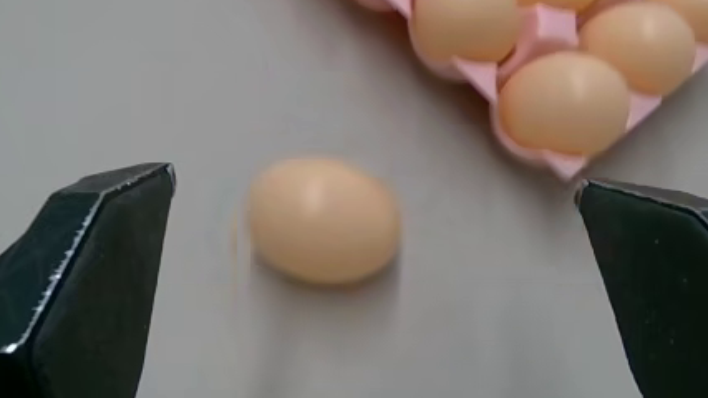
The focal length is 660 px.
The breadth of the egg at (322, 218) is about forty-six millimetres.
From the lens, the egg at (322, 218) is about one hundred ninety millimetres away.
